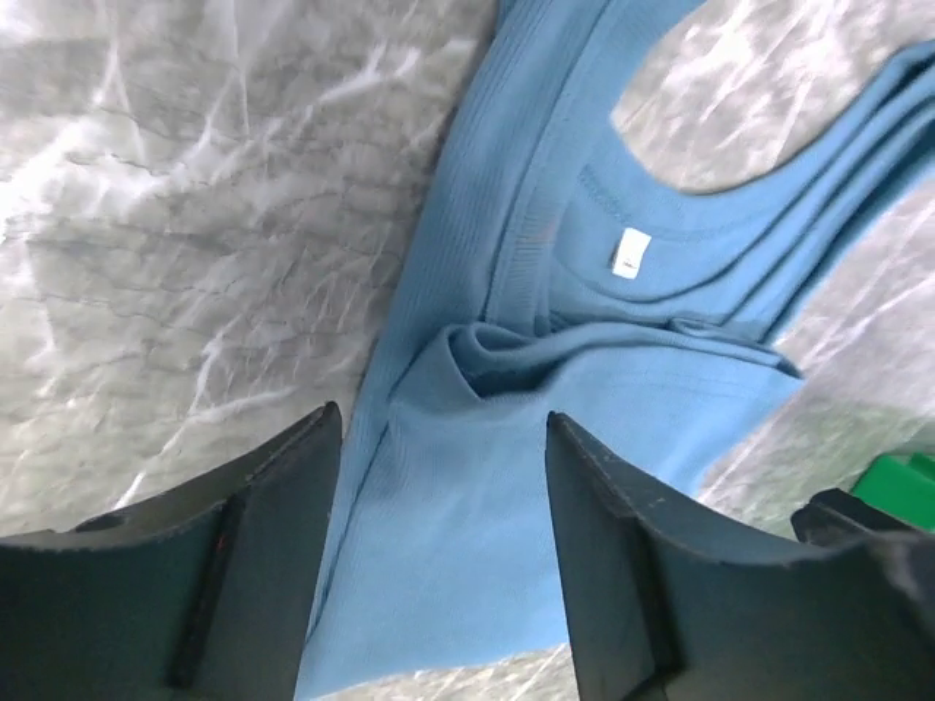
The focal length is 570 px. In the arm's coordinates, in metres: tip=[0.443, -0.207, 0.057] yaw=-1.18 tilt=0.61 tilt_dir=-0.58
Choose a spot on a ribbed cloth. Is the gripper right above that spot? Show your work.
Ribbed cloth: at (514, 324)
Where the gripper would land: (395, 366)
Offset right in the image ~ 0.038 m
Offset up in the image ~ 0.006 m
Image right, in the arm's axes = (cos(yaw), sin(yaw)) = (cos(-1.18), sin(-1.18)) = (0.381, -0.925)
Image up, in the arm's axes = (-sin(yaw), cos(yaw)) = (0.925, 0.381)
Move = offset right * image right + offset up * image up = 0.038 * (0.381, -0.925) + 0.006 * (0.925, 0.381) = (0.020, -0.033) m
Target = tip + move = (0.443, -0.207) + (0.020, -0.033) = (0.463, -0.240) m
Distance to move = sqrt(0.020**2 + (-0.033)**2) = 0.039 m
Lined up (within 0.02 m)? 0.039 >= 0.02, so no
